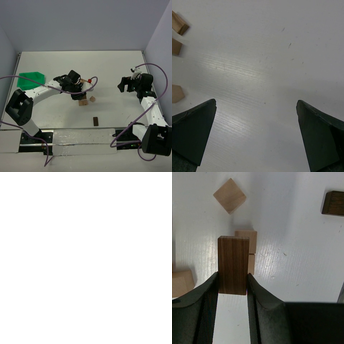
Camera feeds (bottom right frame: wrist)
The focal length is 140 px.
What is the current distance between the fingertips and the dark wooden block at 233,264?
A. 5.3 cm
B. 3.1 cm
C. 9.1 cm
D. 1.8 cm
D
